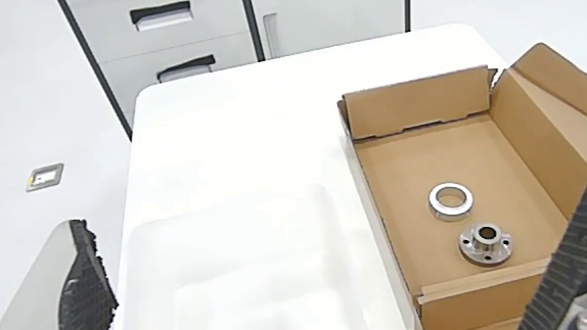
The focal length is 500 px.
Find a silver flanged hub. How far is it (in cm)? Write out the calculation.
Location: (486, 245)
Opposite edges: (459, 244), (511, 244)
Apparent size = 511 − 459 = 52 px
True size ≈ 5.6 cm
Distance from the camera = focal length × true size / apparent size = 500 × 5.6 / 52 = 53.8 cm
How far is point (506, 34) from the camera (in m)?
2.122
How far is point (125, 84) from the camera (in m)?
1.145
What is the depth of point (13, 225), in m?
1.612
